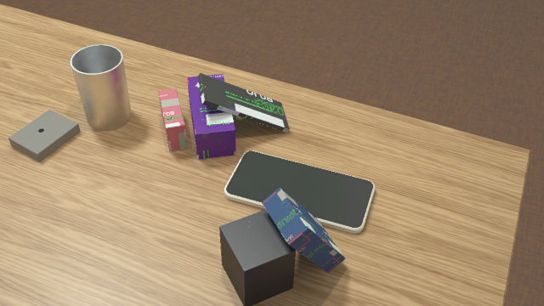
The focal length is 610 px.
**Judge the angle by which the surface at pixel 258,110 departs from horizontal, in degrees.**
~30 degrees.

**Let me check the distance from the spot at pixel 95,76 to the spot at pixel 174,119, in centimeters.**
~10.1 cm.

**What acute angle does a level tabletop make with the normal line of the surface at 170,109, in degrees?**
~90 degrees.

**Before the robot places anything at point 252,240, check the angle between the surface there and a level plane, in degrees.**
~0 degrees.

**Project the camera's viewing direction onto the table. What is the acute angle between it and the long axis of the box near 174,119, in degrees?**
~16 degrees.

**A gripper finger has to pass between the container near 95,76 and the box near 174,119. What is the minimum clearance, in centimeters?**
~3.7 cm.

